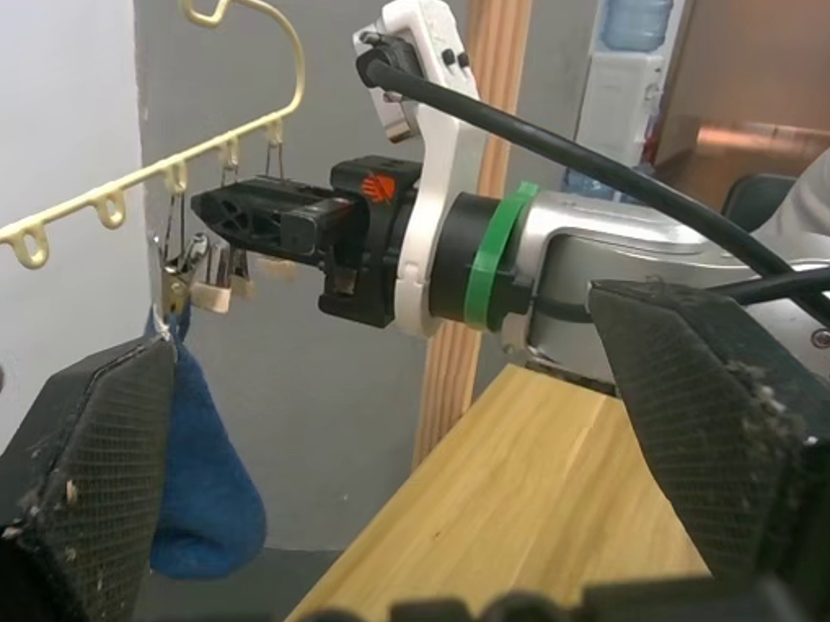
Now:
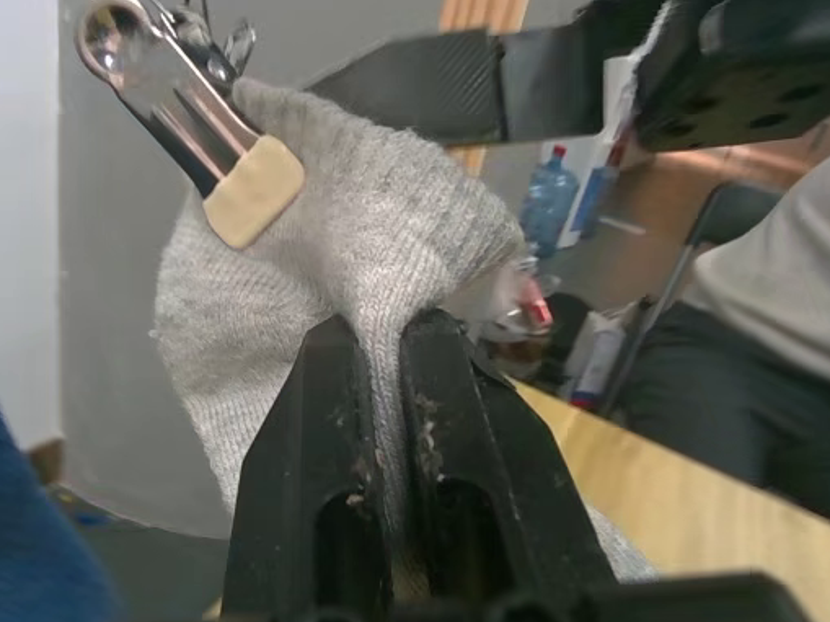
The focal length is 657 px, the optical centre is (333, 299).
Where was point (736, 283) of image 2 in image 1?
hidden
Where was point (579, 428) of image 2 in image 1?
[609, 407]
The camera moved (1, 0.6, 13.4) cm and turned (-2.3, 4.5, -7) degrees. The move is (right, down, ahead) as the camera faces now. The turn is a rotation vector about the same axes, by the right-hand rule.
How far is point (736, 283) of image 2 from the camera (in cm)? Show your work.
Match in image 1: hidden, so can't triangulate
Depth ≈ 91.5 cm
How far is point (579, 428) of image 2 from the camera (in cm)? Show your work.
Match in image 1: (609, 407)
Lens distortion: small
With the camera's turn undone = (609, 407) rotated by (2.3, -4.5, 7) degrees = (536, 406)
Disparity in x = 536 − 579 = -43 px
Pixels from centre = 536 − 333 = 203 px
Depth = (focal length × move right − pixels from centre × move ahead) ÷ disparity = (657 × 1 − 203 × 13.4) ÷ (-43) = (657 − 2720.2) ÷ (-43) = -2063.2 ÷ (-43) = 48.0 cm
